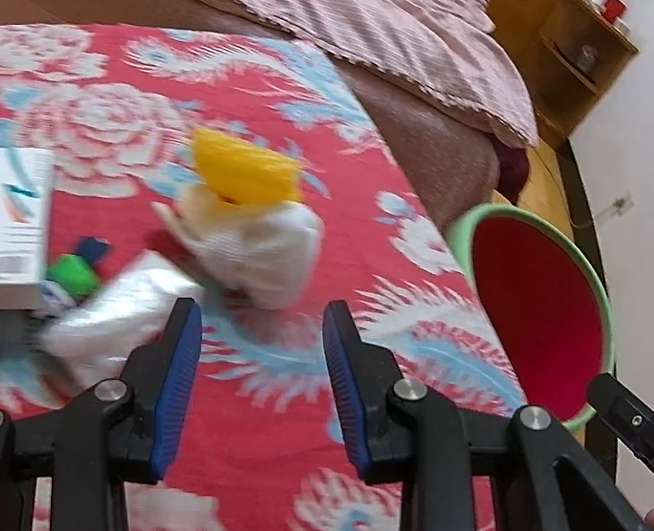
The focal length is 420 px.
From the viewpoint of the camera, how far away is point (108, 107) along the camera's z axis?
0.246m

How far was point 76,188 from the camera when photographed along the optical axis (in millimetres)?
205

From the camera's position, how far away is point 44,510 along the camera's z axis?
12.1 cm

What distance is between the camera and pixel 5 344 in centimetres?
14.8

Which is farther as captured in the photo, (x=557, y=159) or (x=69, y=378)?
(x=557, y=159)

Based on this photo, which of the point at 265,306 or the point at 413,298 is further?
the point at 413,298

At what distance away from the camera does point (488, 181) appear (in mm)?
724

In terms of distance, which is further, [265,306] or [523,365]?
[523,365]

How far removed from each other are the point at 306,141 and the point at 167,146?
108 millimetres

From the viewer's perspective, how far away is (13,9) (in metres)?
0.651

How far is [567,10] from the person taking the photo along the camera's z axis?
1.892m

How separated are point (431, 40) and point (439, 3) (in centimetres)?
46.7

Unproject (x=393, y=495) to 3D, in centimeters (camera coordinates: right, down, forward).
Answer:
(3.8, 11.9, 19.4)

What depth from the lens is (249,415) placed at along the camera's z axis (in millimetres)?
187

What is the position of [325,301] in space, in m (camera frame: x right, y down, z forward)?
(-0.001, 0.021, 0.240)

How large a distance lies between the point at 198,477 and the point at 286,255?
10.7cm

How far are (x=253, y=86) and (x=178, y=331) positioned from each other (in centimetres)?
28.1

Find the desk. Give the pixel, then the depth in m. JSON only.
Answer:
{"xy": [260, 408], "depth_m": 0.192}
